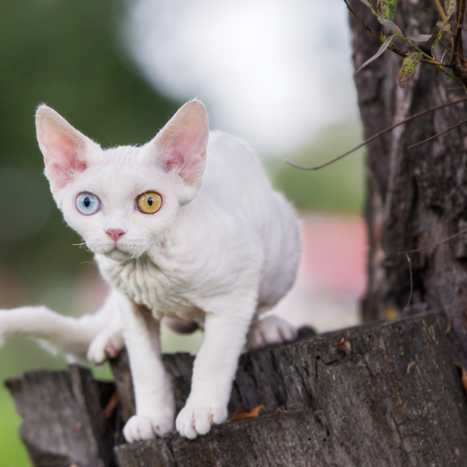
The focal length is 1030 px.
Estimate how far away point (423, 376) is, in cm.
64.9
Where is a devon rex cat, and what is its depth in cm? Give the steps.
Pixel: (167, 261)
Edge pixels: (153, 140), (187, 437)
Size in the image = √((187 − 153)² + (437 − 140)²) = 299 px
True size ≈ 19.0 cm
Depth = focal length × true size / size in the image = 1030 × 19.0 / 299 = 65.5 cm
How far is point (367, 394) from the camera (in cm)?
63.6
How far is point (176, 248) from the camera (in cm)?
63.8
